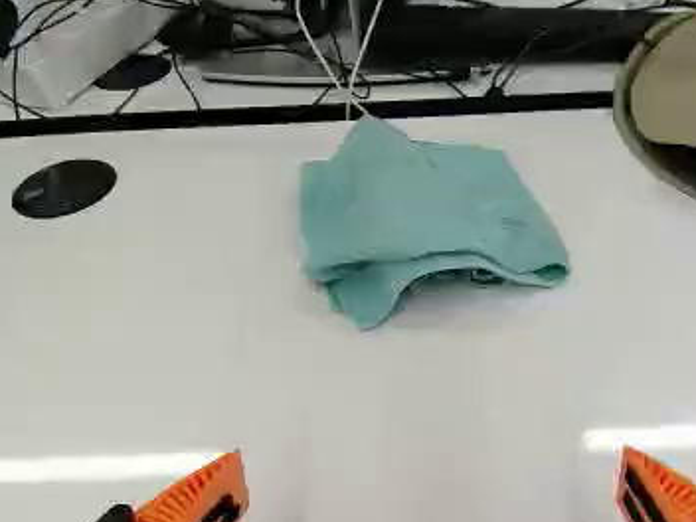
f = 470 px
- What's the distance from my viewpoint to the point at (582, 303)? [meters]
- 0.328 m
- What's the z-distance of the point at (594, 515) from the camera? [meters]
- 0.216 m
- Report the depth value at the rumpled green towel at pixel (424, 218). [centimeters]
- 34.7 cm
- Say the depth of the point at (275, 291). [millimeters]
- 373 mm
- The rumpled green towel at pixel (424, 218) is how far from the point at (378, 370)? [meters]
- 0.115 m
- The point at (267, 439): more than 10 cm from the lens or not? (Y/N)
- Y
